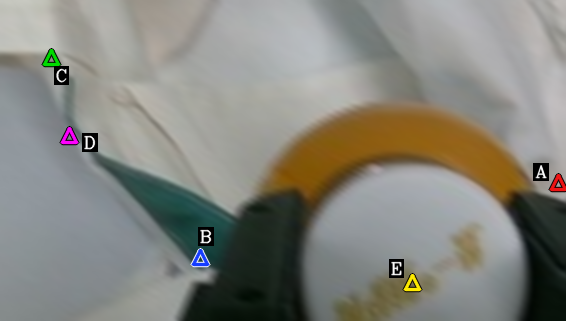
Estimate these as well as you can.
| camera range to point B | 0.254 m. |
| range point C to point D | 0.106 m. |
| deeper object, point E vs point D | Point D. |
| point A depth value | 0.246 m. |
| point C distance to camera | 0.259 m. |
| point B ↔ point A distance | 0.137 m. |
